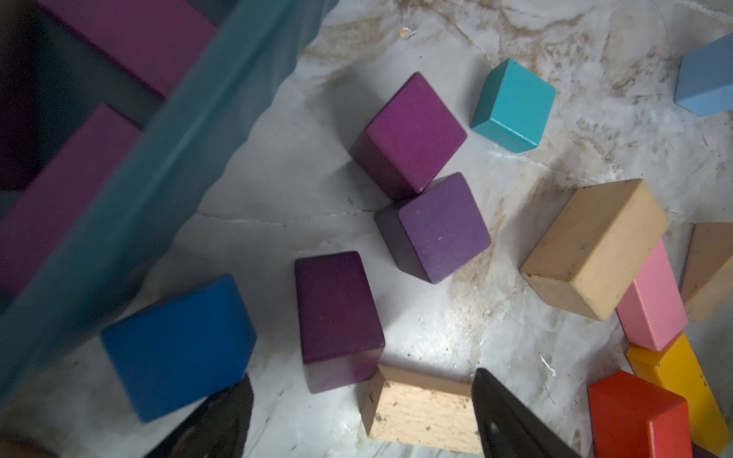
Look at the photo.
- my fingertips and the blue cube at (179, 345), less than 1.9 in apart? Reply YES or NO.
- NO
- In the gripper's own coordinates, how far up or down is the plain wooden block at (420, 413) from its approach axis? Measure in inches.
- down by 1.1 in
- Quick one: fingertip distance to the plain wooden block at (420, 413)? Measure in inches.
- 1.5 in
